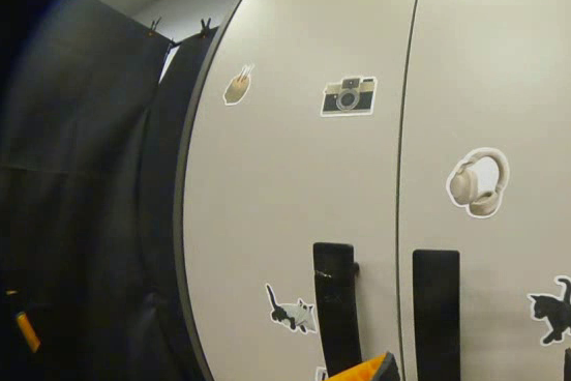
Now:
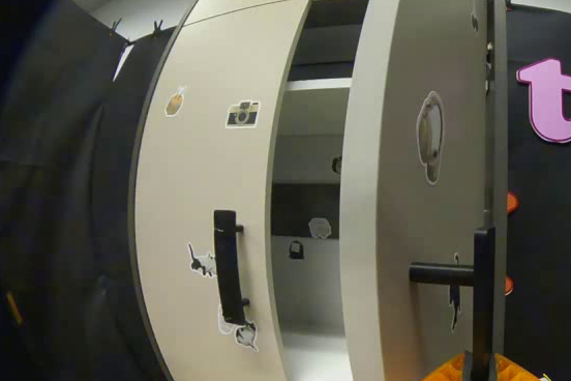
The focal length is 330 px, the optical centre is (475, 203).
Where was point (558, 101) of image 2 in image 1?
out of view
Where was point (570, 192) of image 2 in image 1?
out of view
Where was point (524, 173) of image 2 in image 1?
out of view
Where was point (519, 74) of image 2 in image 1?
out of view
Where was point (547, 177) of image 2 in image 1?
out of view
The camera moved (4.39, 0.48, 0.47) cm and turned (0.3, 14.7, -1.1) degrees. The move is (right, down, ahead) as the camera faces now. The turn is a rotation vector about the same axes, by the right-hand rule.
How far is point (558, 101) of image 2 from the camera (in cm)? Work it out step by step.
Match in image 1: out of view, so can't triangulate
Depth ≈ 29.8 cm
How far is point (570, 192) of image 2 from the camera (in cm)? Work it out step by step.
Match in image 1: out of view, so can't triangulate
Depth ≈ 29.5 cm
